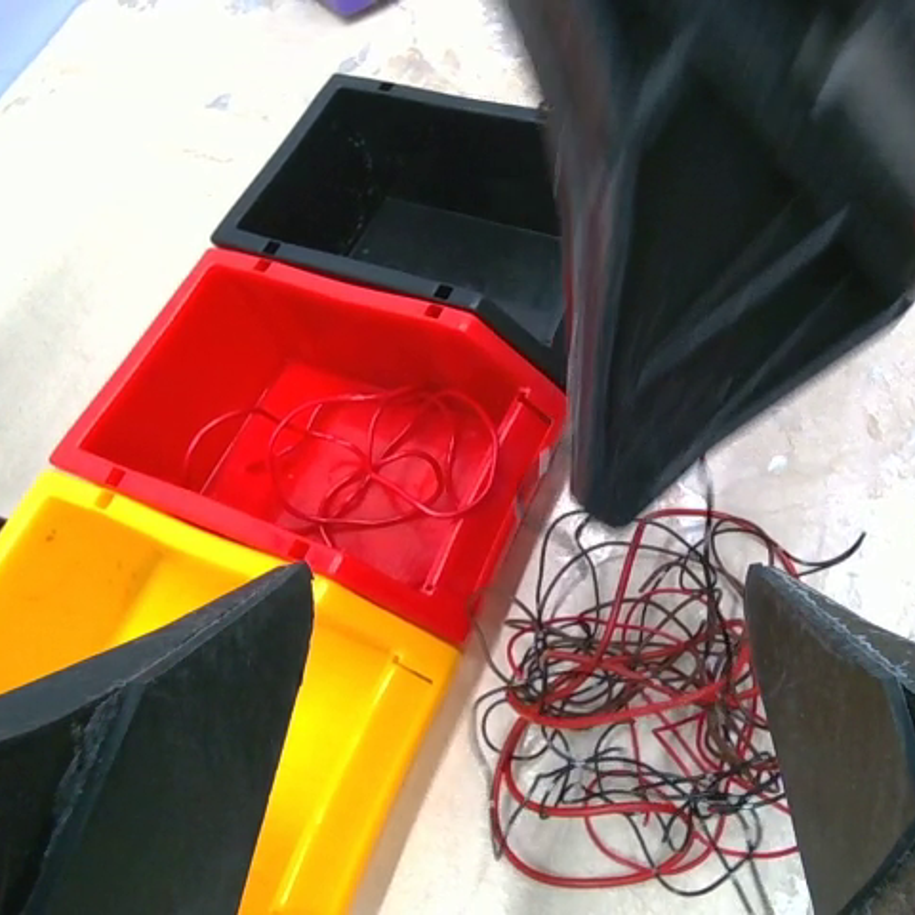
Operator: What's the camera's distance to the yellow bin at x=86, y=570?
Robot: ~32.0 cm.
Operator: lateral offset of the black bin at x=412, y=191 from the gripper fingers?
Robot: 8.0 cm to the left.
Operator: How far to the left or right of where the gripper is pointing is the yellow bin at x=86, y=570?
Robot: 20.0 cm to the left.
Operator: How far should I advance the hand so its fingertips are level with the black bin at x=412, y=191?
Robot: ~32.8 cm.
